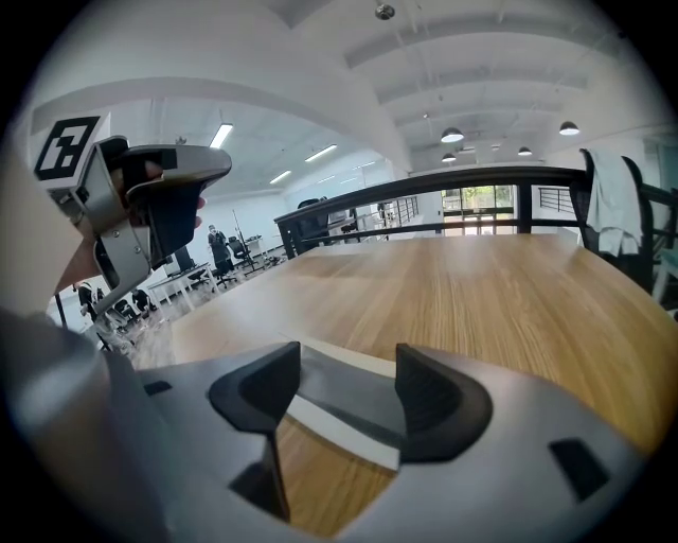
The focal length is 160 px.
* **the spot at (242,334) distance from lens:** 27 cm.
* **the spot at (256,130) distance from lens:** 294 cm.
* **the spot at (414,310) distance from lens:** 24 cm.
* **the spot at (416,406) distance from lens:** 6 cm.
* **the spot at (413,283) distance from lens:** 31 cm.
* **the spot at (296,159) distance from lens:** 475 cm.
